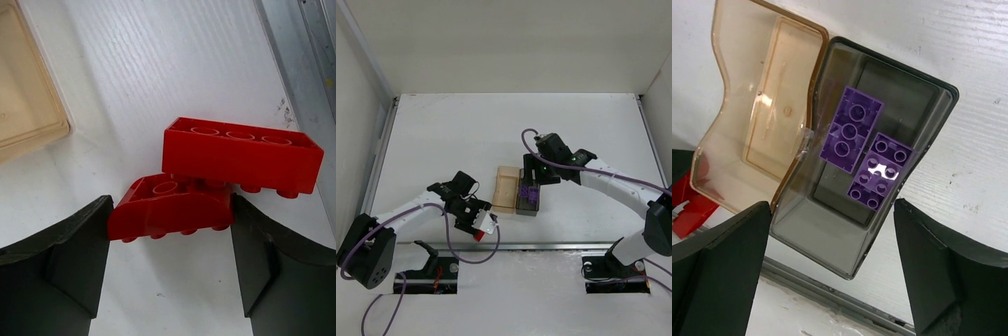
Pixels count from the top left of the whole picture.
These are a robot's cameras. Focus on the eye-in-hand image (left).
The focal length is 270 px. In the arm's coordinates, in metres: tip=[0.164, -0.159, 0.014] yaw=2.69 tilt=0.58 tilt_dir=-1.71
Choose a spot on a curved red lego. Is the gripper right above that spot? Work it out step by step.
Curved red lego: at (169, 210)
Spot straight below the gripper: (170, 201)
Offset right in the picture ~ 0.006 m
Offset up in the picture ~ 0.010 m, ignoring height (the point only appears below the landing spot because of the viewpoint)
Picture right, in the arm's axes = (cos(yaw), sin(yaw)) = (cos(2.69), sin(2.69)) = (-0.900, 0.436)
Picture up, in the arm's axes = (-sin(yaw), cos(yaw)) = (-0.436, -0.900)
Move = offset right * picture right + offset up * picture up = 0.006 * (-0.900, 0.436) + 0.010 * (-0.436, -0.900) = (-0.010, -0.006) m
New position = tip + move = (0.164, -0.159) + (-0.010, -0.006) = (0.154, -0.165) m
Distance to move = sqrt((-0.010)**2 + (-0.006)**2) = 0.012 m
Lined up (within 0.02 m)? 0.012 < 0.02, so yes
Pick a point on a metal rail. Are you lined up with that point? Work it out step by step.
Metal rail: at (319, 105)
Spot straight below the gripper: (170, 201)
Offset right in the picture ~ 0.075 m
Offset up in the picture ~ 0.050 m
Picture right, in the arm's axes = (cos(yaw), sin(yaw)) = (cos(2.69), sin(2.69)) = (-0.900, 0.436)
Picture up, in the arm's axes = (-sin(yaw), cos(yaw)) = (-0.436, -0.900)
Move = offset right * picture right + offset up * picture up = 0.075 * (-0.900, 0.436) + 0.050 * (-0.436, -0.900) = (-0.089, -0.012) m
New position = tip + move = (0.164, -0.159) + (-0.089, -0.012) = (0.075, -0.171) m
Distance to move = sqrt((-0.089)**2 + (-0.012)**2) = 0.090 m
Lined up (within 0.02 m)? 0.090 >= 0.02, so no
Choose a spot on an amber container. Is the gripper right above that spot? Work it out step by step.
Amber container: at (4, 105)
Spot straight below the gripper: (170, 201)
Offset right in the picture ~ -0.097 m
Offset up in the picture ~ 0.049 m
Picture right, in the arm's axes = (cos(yaw), sin(yaw)) = (cos(2.69), sin(2.69)) = (-0.900, 0.436)
Picture up, in the arm's axes = (-sin(yaw), cos(yaw)) = (-0.436, -0.900)
Move = offset right * picture right + offset up * picture up = -0.097 * (-0.900, 0.436) + 0.049 * (-0.436, -0.900) = (0.066, -0.086) m
New position = tip + move = (0.164, -0.159) + (0.066, -0.086) = (0.230, -0.245) m
Distance to move = sqrt(0.066**2 + (-0.086)**2) = 0.108 m
Lined up (within 0.02 m)? 0.108 >= 0.02, so no
